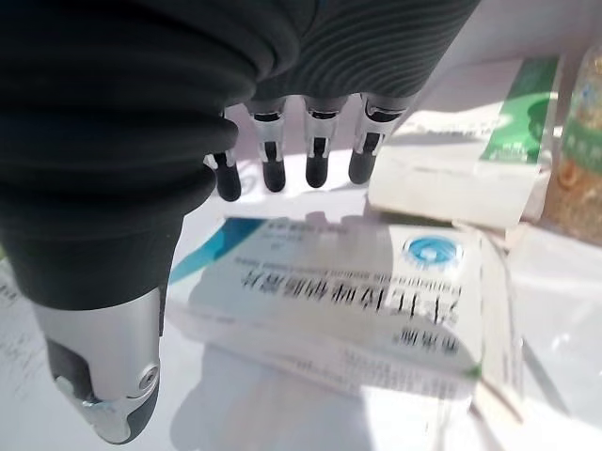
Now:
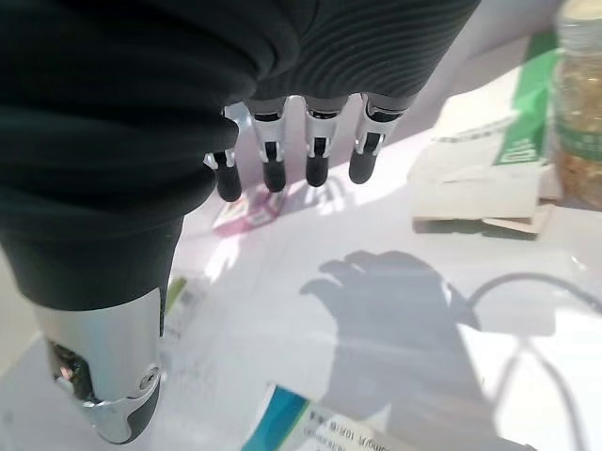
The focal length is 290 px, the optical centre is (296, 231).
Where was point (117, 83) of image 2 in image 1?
on the gripper
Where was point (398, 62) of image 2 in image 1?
on the gripper
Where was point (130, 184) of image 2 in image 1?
on the gripper
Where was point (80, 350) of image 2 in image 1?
on the gripper
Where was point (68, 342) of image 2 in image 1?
on the gripper
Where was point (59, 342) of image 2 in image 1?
on the gripper
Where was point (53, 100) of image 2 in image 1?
on the gripper
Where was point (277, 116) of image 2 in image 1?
on the gripper
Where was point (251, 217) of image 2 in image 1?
hidden
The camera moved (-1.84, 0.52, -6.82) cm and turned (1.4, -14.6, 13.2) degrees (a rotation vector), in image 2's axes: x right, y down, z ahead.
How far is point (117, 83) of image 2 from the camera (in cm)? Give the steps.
Same point in image 1: it moves with the camera, so can't triangulate
Depth: about 4.2 cm
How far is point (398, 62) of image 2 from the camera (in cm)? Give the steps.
Same point in image 1: it moves with the camera, so can't triangulate
Depth: about 7.3 cm
